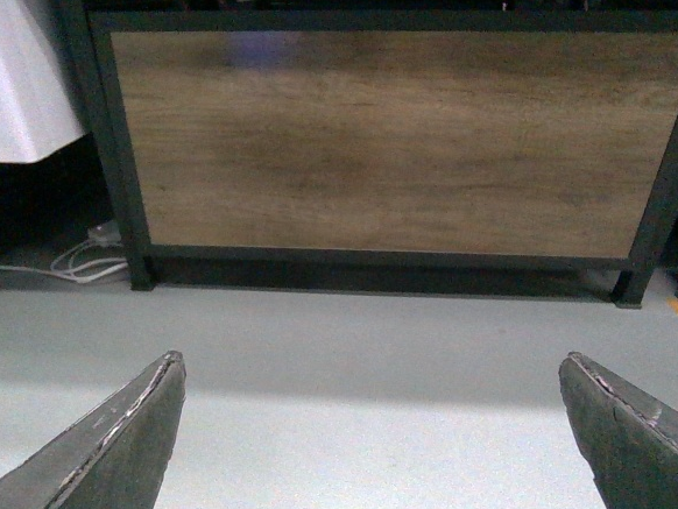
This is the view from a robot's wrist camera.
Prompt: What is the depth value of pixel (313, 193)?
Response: 875 millimetres

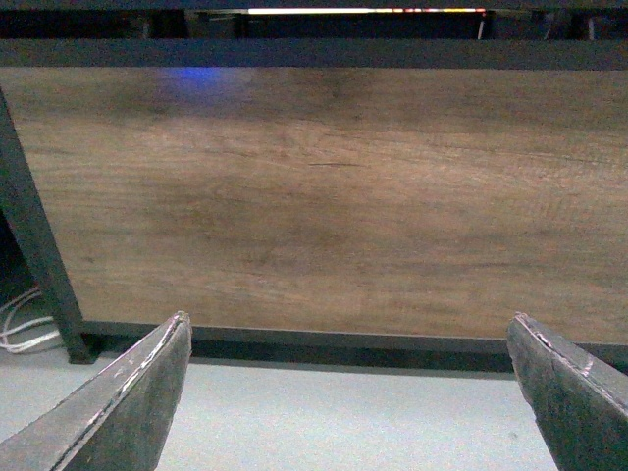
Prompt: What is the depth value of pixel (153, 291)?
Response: 623 millimetres

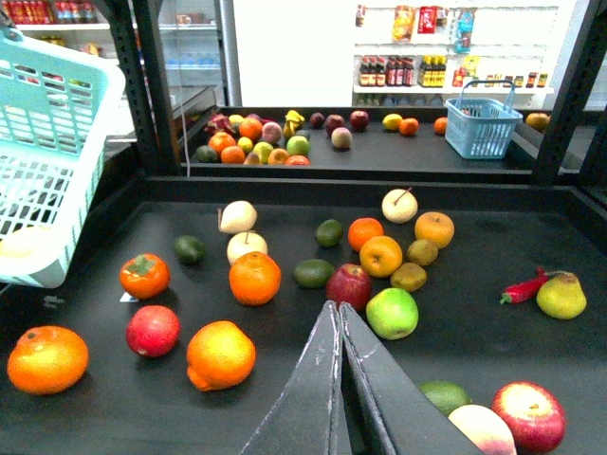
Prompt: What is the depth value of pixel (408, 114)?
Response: 1823 millimetres

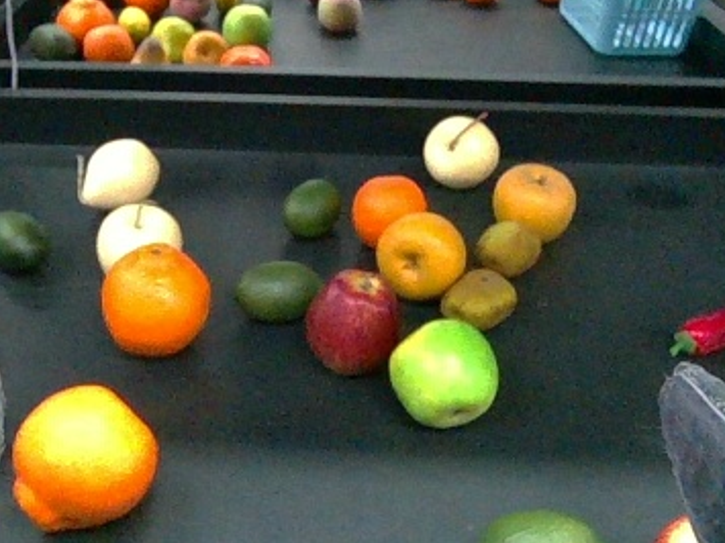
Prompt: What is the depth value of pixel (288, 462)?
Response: 634 millimetres

